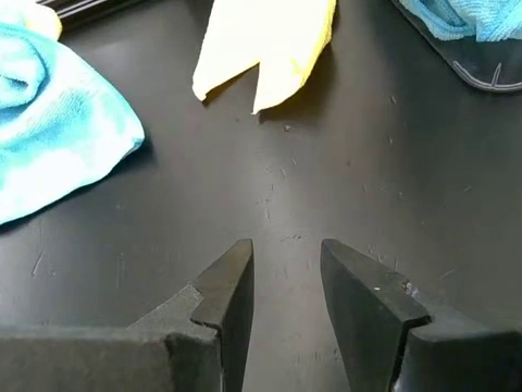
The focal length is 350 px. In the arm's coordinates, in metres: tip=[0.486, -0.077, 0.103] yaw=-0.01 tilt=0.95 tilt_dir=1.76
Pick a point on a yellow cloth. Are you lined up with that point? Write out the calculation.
Yellow cloth: pixel (270, 33)
Going straight down, the gripper lands at: (328, 333)
Gap right in the image ≈ -0.017 m
Gap up in the image ≈ 0.225 m
Image right, in the arm's axes = (cos(yaw), sin(yaw)) = (cos(-0.01), sin(-0.01)) = (1.000, -0.010)
Image up, in the arm's axes = (-sin(yaw), cos(yaw)) = (0.010, 1.000)
Move = gap right × image right + gap up × image up = -0.017 × (1.000, -0.010) + 0.225 × (0.010, 1.000) = (-0.015, 0.225) m
Target = tip + move = (0.486, -0.077) + (-0.015, 0.225) = (0.471, 0.148) m
Distance to move = √((-0.015)² + 0.225²) = 0.225 m
Lined up (within 0.02 m)? 0.225 ≥ 0.02, so no
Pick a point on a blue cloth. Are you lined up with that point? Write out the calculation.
Blue cloth: pixel (492, 20)
Going straight down, the gripper lands at: (328, 333)
Gap right in the image ≈ 0.123 m
Gap up in the image ≈ 0.164 m
Image right, in the arm's axes = (cos(yaw), sin(yaw)) = (cos(-0.01), sin(-0.01)) = (1.000, -0.010)
Image up, in the arm's axes = (-sin(yaw), cos(yaw)) = (0.010, 1.000)
Move = gap right × image right + gap up × image up = 0.123 × (1.000, -0.010) + 0.164 × (0.010, 1.000) = (0.125, 0.163) m
Target = tip + move = (0.486, -0.077) + (0.125, 0.163) = (0.611, 0.086) m
Distance to move = √(0.125² + 0.163²) = 0.205 m
Lined up (within 0.02 m)? 0.205 ≥ 0.02, so no
